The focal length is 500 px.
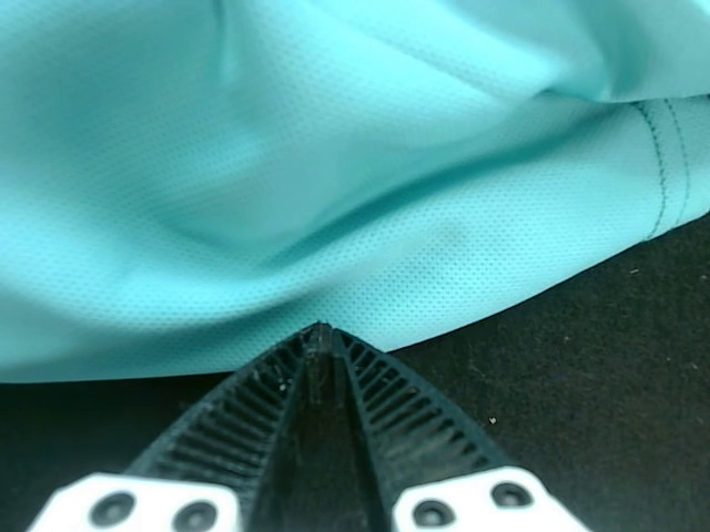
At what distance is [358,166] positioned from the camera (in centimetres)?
11.8

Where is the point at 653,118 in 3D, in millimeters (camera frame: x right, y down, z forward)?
(78, -41, 137)

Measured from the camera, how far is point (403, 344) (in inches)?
5.08

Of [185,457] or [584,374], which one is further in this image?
[584,374]

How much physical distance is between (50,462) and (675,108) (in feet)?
0.625

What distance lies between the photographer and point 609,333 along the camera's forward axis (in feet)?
0.456

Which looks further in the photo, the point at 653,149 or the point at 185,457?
the point at 653,149

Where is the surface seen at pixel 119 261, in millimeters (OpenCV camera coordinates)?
(-56, -1, 113)

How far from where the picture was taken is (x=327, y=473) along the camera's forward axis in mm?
130

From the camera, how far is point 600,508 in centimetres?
13.3

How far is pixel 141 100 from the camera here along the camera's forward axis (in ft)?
0.337

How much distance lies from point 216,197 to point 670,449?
0.443ft

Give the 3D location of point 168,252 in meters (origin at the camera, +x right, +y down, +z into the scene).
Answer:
(-0.047, -0.003, 0.118)

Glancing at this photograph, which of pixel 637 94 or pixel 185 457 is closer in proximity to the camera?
pixel 185 457

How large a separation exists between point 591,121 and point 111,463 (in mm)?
155

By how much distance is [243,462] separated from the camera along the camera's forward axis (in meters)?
0.083

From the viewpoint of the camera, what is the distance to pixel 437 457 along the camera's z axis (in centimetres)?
8.3

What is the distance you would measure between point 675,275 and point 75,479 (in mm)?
170

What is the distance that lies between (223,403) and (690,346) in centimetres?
12.5

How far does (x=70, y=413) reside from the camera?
5.10 inches

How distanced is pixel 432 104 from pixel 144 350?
0.088 m
